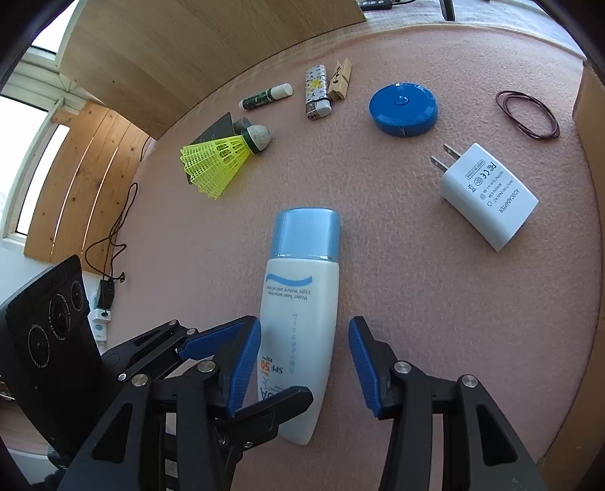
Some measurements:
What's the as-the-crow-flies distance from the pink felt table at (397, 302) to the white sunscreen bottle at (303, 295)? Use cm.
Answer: Looks like 5.1 cm.
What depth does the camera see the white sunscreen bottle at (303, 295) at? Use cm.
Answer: Approximately 11.8 cm.
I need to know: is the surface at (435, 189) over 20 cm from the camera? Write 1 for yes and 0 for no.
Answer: 0
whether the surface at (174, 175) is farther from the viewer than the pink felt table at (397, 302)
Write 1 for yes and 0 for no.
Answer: 1
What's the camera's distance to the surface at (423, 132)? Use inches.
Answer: Estimated at 4.8 in.
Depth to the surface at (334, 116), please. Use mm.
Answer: Estimated at 165 mm.
